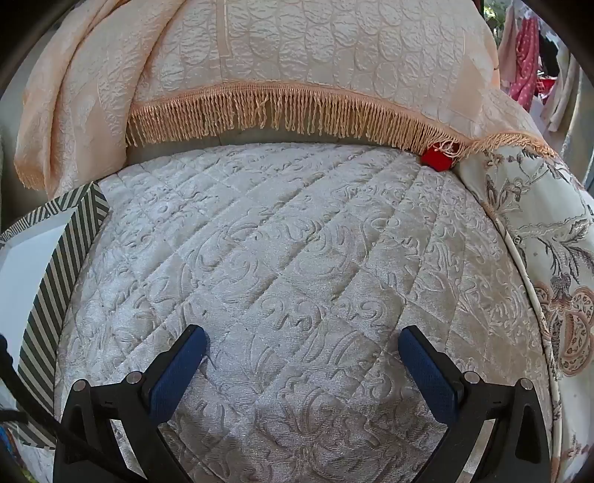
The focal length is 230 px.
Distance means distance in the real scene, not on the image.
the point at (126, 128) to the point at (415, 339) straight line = 315 mm
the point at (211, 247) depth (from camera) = 134 mm
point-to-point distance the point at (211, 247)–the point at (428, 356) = 129 mm
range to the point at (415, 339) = 87 mm
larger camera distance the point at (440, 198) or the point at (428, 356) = the point at (440, 198)
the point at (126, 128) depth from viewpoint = 167 mm
